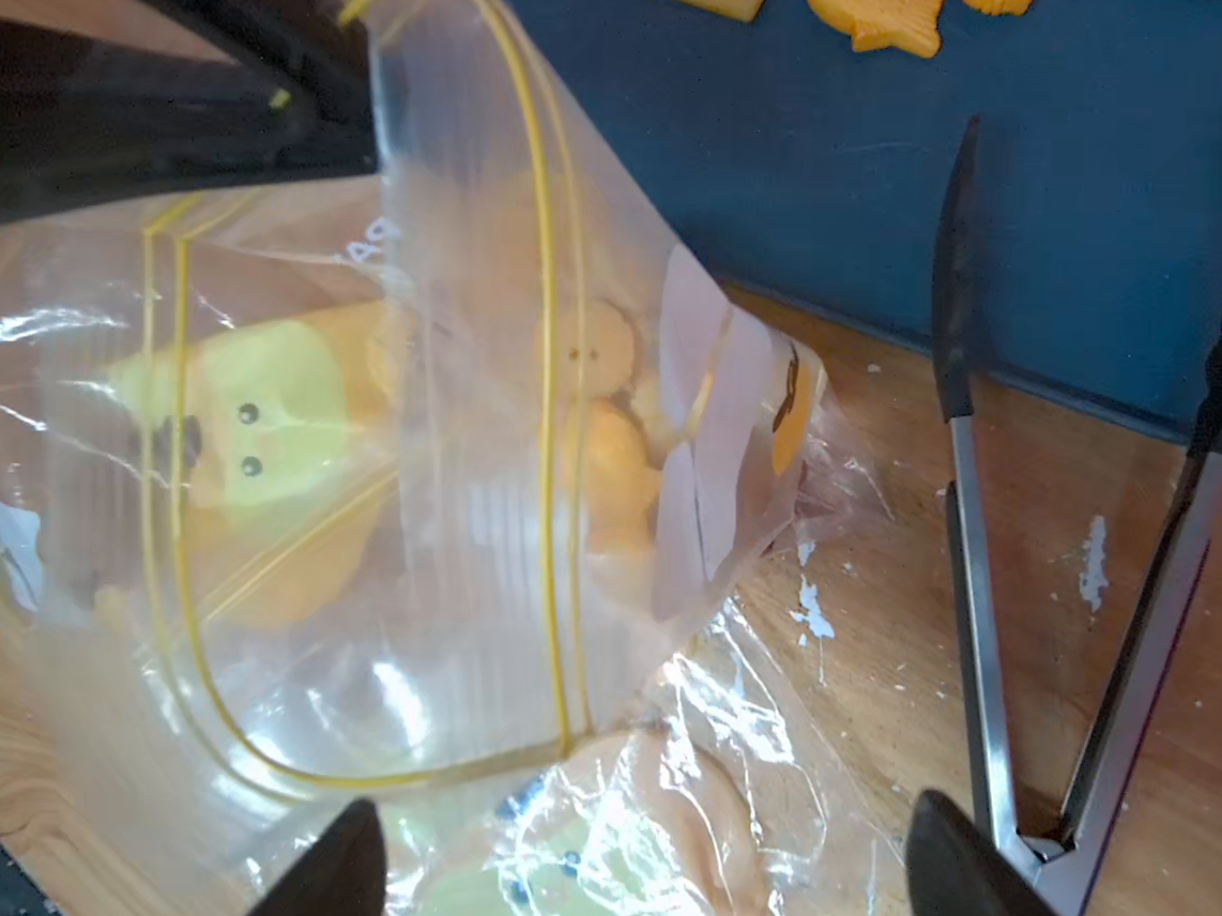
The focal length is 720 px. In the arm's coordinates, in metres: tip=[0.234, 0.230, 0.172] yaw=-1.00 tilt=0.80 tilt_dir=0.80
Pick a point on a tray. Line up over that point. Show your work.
Tray: pixel (1090, 243)
Spot straight below the gripper: (760, 738)
Offset right in the picture ≈ 0.122 m
Offset up in the picture ≈ 0.155 m
Picture right, in the arm's axes = (cos(yaw), sin(yaw)) = (cos(-1.00), sin(-1.00)) = (0.540, -0.841)
Picture up, in the arm's axes = (-sin(yaw), cos(yaw)) = (0.841, 0.540)
Move = offset right × picture right + offset up × picture up = 0.122 × (0.540, -0.841) + 0.155 × (0.841, 0.540) = (0.196, -0.019) m
Goal = tip + move = (0.234, 0.230) + (0.196, -0.019) = (0.430, 0.211) m
Length of the move = √(0.196² + (-0.019)²) = 0.197 m
Lined up already (within 0.02 m)? 0.197 ≥ 0.02, so no
